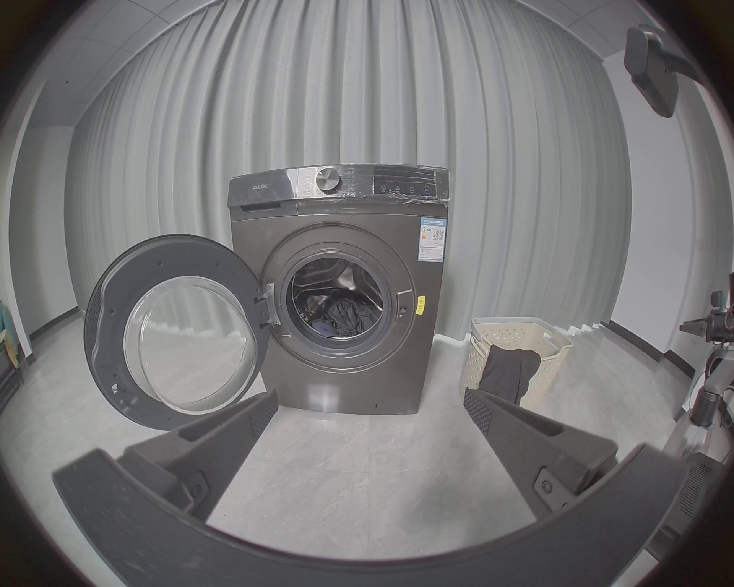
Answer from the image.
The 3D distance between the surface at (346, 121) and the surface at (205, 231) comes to 100.9 cm.
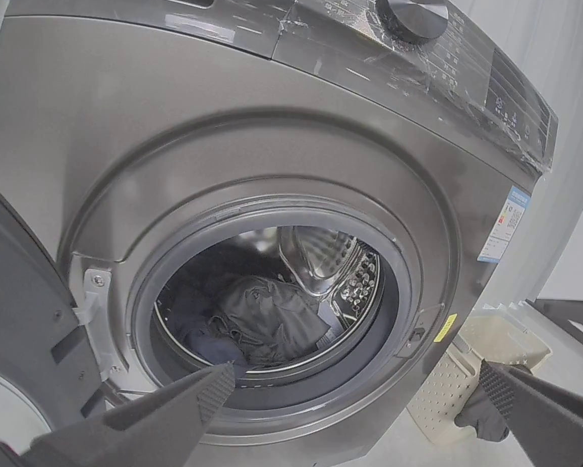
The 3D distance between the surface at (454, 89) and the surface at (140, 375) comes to 41.7 cm.
